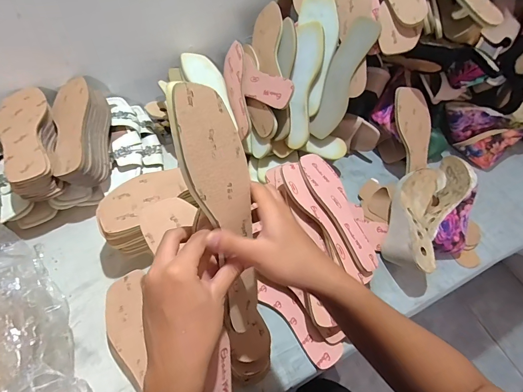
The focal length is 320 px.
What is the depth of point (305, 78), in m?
0.64
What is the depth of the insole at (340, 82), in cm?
64.5
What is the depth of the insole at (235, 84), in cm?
69.8
